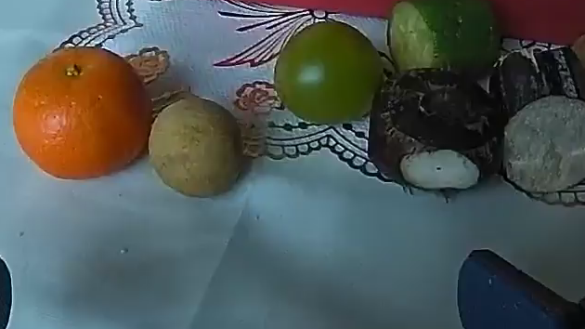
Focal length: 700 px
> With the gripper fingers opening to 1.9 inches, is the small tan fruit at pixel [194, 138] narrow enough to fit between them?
Yes.
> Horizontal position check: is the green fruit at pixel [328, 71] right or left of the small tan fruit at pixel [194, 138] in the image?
Right.
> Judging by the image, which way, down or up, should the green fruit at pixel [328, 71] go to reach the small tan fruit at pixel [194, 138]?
Down.
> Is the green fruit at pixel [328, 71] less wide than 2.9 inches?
Yes.
